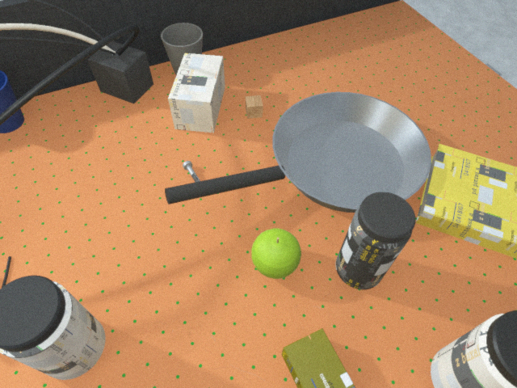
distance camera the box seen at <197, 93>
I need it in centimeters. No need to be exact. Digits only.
62
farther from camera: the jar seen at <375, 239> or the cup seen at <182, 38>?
cup
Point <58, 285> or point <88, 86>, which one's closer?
point <58, 285>
